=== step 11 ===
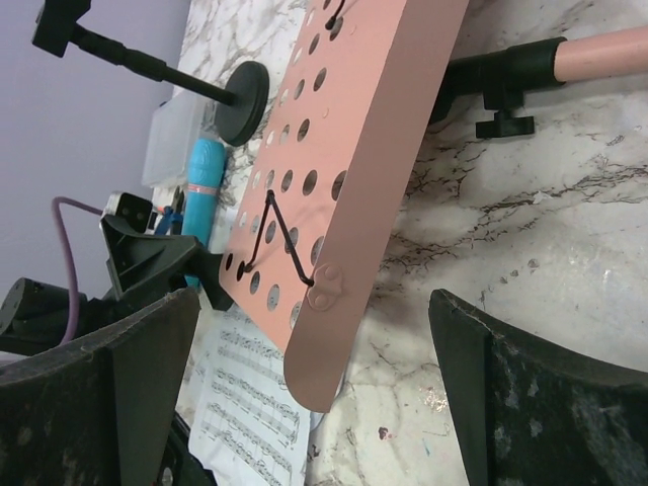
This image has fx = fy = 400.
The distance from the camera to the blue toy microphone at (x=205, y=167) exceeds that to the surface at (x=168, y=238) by 0.157 meters.
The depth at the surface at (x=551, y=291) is 0.209 meters.
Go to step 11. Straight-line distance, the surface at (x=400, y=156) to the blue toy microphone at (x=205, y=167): 0.387 meters.
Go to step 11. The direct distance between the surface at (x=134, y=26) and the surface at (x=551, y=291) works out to 0.867 meters.
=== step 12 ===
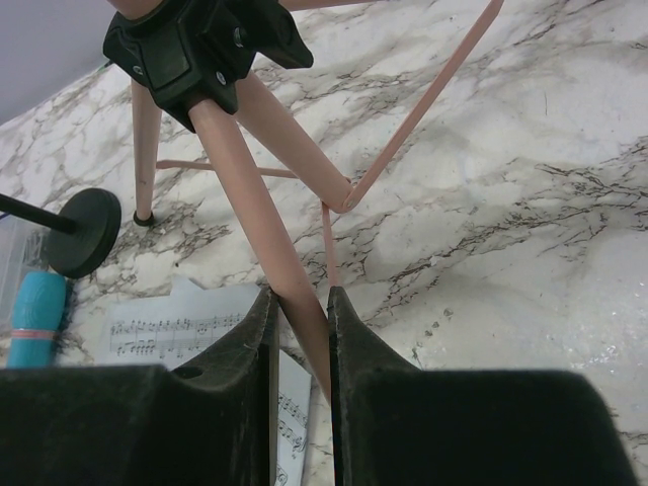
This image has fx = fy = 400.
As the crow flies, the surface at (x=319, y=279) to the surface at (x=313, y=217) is 0.055 meters.
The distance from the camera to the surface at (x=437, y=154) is 0.302 meters.
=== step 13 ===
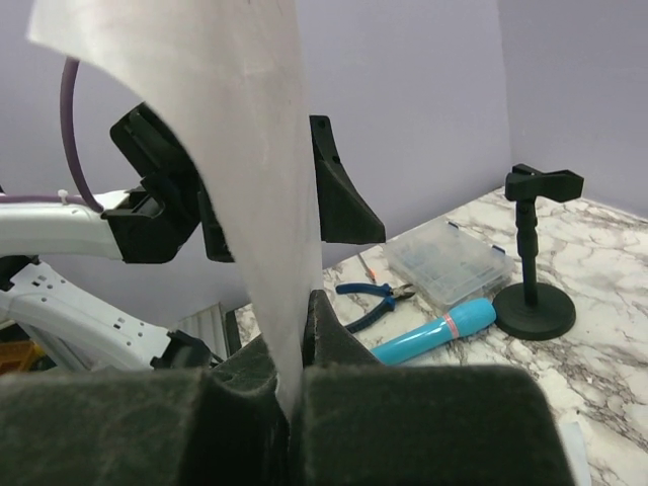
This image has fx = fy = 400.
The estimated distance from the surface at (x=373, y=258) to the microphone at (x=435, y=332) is 0.279 meters.
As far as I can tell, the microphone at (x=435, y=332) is 0.558 meters from the camera.
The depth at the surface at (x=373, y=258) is 0.814 meters.
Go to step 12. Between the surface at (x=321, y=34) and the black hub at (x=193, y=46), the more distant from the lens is the surface at (x=321, y=34).
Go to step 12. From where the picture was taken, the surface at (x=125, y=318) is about 0.381 meters away.
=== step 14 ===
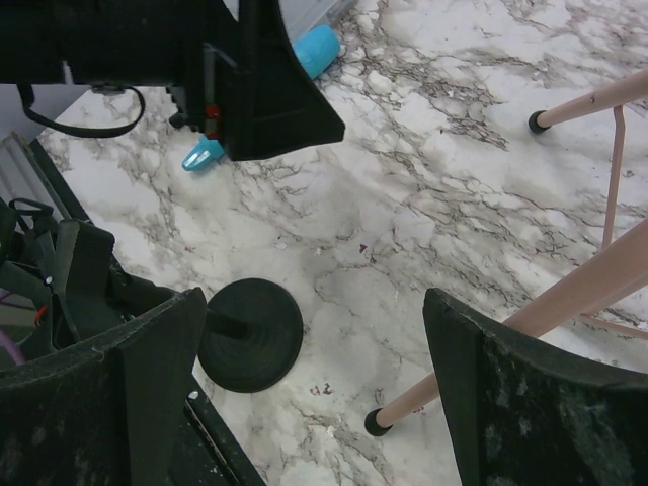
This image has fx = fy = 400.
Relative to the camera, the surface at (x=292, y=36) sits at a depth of 0.480 meters.
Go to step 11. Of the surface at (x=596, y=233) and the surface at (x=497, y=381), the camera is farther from the surface at (x=596, y=233).
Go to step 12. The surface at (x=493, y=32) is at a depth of 0.314 meters.
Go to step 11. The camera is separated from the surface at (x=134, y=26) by 0.762 meters.
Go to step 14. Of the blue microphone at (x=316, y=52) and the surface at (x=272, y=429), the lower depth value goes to the surface at (x=272, y=429).
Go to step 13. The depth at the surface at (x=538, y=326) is 0.535 meters.
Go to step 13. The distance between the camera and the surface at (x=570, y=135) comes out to 0.752 meters.
